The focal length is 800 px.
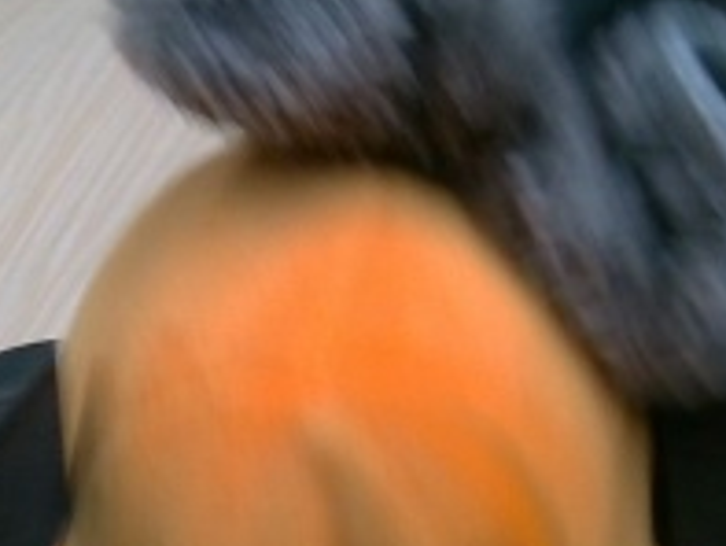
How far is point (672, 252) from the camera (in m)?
0.093

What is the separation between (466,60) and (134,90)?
295mm

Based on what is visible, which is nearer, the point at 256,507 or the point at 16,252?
the point at 256,507

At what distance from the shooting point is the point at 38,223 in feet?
0.956

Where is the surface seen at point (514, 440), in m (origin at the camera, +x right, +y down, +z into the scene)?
(0.014, 0.016, 0.076)

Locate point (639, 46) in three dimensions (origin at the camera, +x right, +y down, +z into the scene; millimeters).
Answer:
(30, -25, 93)

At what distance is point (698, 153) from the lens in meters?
0.091

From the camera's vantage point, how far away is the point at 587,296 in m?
0.094

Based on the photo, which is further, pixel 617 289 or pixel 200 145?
pixel 200 145

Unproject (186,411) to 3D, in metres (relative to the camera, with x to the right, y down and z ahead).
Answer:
(-0.018, 0.014, 0.078)

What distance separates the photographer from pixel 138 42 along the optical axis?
3.56 inches

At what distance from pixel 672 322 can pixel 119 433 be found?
0.203 feet

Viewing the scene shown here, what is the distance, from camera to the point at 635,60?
3.64 inches

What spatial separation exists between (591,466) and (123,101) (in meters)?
0.306

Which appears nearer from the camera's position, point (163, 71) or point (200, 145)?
point (163, 71)

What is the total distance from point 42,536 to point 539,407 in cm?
5.5

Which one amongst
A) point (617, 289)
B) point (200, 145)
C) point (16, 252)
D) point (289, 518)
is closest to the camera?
point (289, 518)

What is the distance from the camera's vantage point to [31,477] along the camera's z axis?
7.7 cm

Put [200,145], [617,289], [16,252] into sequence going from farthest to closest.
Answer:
[200,145] > [16,252] > [617,289]

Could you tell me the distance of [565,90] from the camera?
0.303ft

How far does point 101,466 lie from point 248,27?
51 millimetres

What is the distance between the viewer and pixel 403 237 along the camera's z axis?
95 mm

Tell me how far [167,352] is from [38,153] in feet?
0.903
